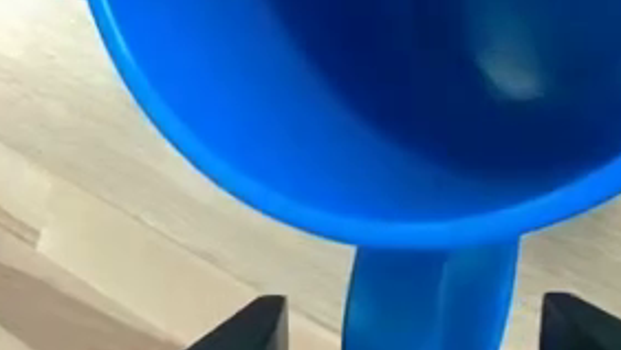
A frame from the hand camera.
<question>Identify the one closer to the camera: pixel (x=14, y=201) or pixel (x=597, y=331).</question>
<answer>pixel (x=597, y=331)</answer>
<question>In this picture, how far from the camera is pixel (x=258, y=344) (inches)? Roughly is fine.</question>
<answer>3 in</answer>
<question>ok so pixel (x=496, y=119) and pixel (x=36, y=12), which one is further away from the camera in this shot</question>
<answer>pixel (x=36, y=12)</answer>
